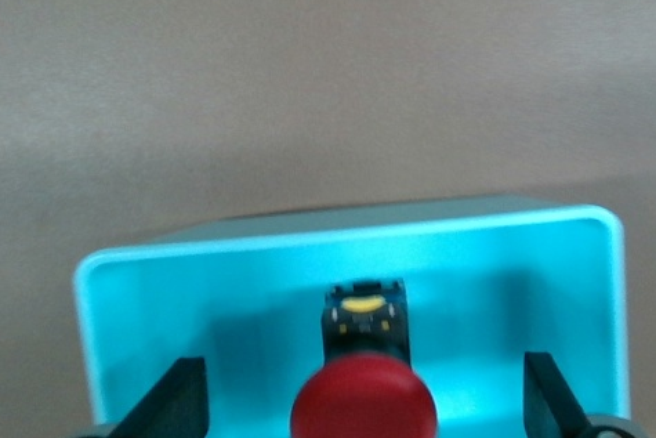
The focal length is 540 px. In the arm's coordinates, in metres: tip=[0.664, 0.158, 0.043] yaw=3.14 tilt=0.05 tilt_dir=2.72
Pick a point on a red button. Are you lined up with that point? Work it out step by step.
Red button: pixel (363, 415)
Going straight down, the gripper lands at: (368, 367)
Error right in the image: about -0.001 m
Error up in the image: about 0.004 m
Image right, in the arm's axes = (cos(yaw), sin(yaw)) = (cos(3.14), sin(3.14)) = (-1.000, 0.002)
Image up, in the arm's axes = (-sin(yaw), cos(yaw)) = (-0.002, -1.000)
Move = error right * image right + error up * image up = -0.001 * (-1.000, 0.002) + 0.004 * (-0.002, -1.000) = (0.001, -0.004) m
Target = tip + move = (0.664, 0.158) + (0.001, -0.004) = (0.665, 0.154) m
Length of the move = sqrt(0.001^2 + (-0.004)^2) = 0.004 m
Lined up (within 0.02 m)? 0.004 < 0.02, so yes
